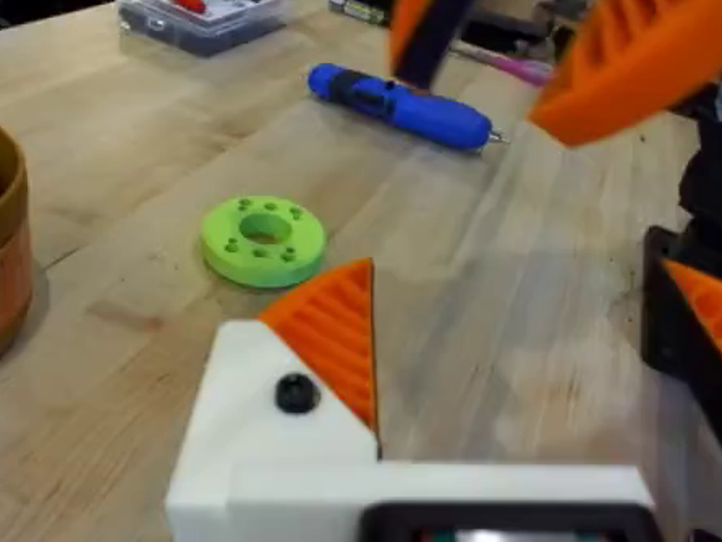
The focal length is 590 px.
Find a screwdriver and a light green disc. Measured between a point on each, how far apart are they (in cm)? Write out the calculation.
Screwdriver: at (436, 118), depth: about 61.4 cm
Light green disc: at (264, 237), depth: about 43.9 cm
Offset across the image: about 19.5 cm
Depth offset = 61.4 - 43.9 = 17.5 cm
Total distance = sqrt(offset across the image^2 + depth offset^2) = sqrt(19.5^2 + 17.5^2) = 26.2 cm
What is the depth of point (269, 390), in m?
0.114
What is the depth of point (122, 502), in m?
0.275
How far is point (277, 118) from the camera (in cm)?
60.7
